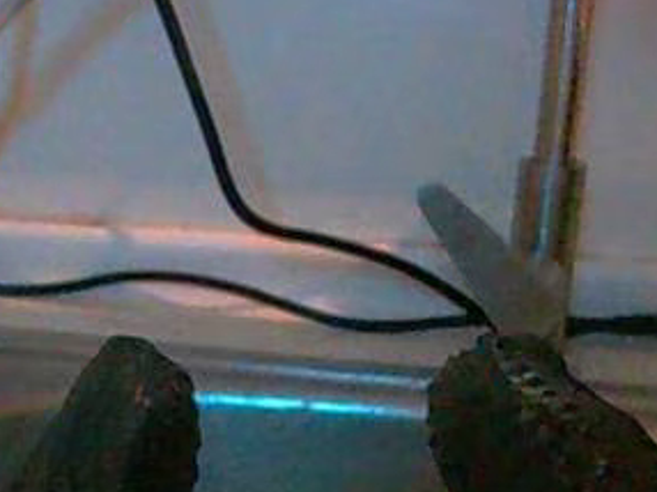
How far off is pixel (331,63) from whoever took this picture?
Answer:
0.430 m
what is distance of pixel (508,83) to the camera
Answer:
0.419 m
Compare the depth of pixel (428,205) and pixel (290,118); which is closer to the camera?
Answer:
pixel (428,205)
Distance between pixel (56,31) and pixel (531,212) please
Answer:
0.237 m
0.3 m — is pixel (56,31) closer than that to the camera? (yes/no)
Answer:
no
depth of pixel (531,212)
Answer:
0.388 m
Measure pixel (508,83) to pixel (331,63), straight line.
Answer:
0.079 m
